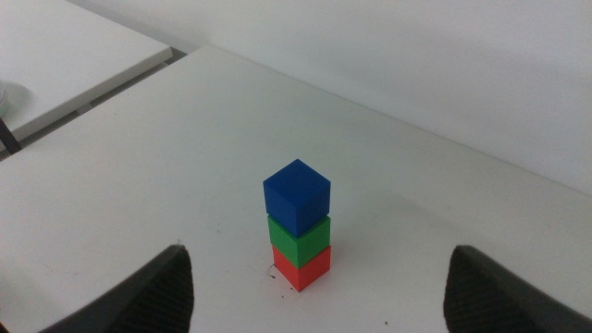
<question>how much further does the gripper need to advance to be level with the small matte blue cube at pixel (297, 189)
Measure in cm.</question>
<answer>28.1 centimetres forward.</answer>
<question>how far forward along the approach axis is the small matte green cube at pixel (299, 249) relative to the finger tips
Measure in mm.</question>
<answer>283 millimetres.</answer>
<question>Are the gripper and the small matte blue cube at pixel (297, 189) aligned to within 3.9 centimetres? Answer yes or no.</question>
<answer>no</answer>
